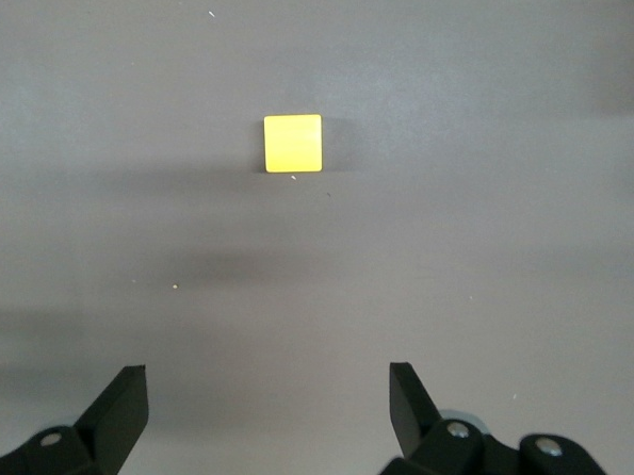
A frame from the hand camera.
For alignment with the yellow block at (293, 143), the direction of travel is right.
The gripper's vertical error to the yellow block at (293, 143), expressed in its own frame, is 4 inches up.
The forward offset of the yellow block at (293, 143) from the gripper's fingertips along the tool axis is 8 inches.
